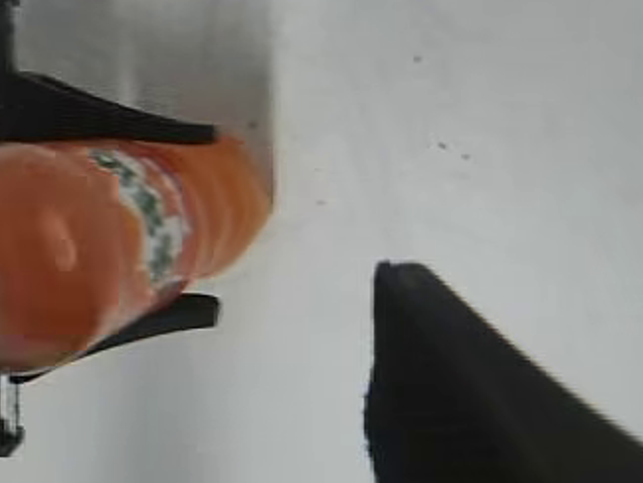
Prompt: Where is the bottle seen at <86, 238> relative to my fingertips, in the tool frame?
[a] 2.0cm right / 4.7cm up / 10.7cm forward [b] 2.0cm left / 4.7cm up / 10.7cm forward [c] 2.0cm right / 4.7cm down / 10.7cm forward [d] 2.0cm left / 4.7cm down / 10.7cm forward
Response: d

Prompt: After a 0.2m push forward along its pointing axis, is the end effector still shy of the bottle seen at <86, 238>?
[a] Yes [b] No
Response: b

